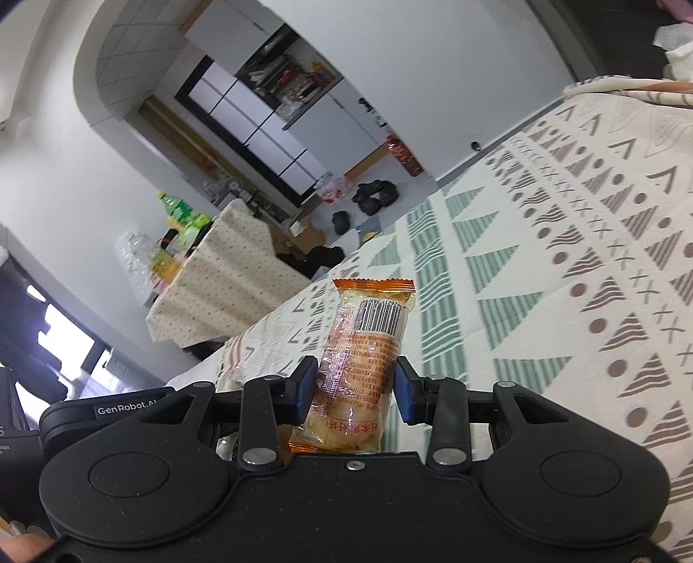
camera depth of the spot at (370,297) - 145 millimeters
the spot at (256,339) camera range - 759 millimeters
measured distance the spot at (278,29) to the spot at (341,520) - 2902 millimeters
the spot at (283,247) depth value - 2150 millimeters
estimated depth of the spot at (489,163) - 488 millimeters
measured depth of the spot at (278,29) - 1946 millimeters
